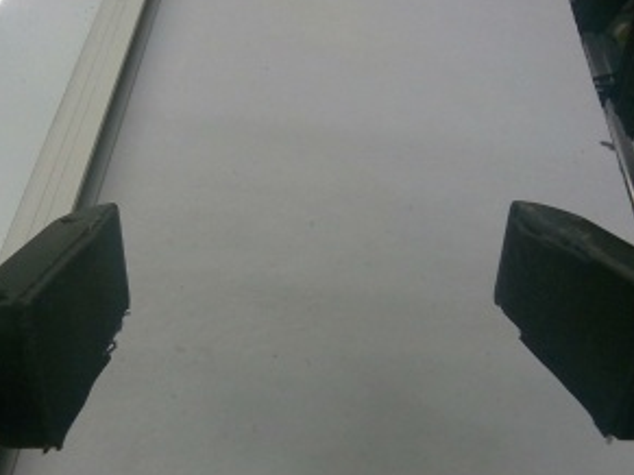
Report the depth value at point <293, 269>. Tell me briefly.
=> The depth of point <293, 269> is 147 millimeters.
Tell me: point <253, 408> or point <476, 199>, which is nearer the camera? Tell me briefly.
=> Of point <253, 408> and point <476, 199>, nearest the camera position is point <253, 408>.
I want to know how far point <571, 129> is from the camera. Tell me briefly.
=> The camera sees point <571, 129> at a depth of 187 millimeters.
